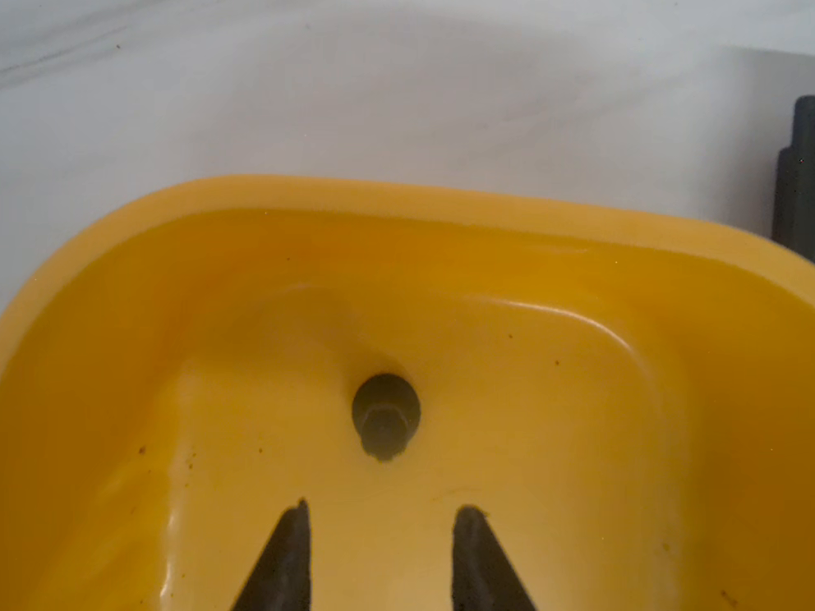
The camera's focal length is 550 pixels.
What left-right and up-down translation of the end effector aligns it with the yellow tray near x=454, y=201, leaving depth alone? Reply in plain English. Needs 1.3 centimeters right and 5.1 centimeters up to point at the yellow tray.
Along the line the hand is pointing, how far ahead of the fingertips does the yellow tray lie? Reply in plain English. Something like 2.1 centimeters.
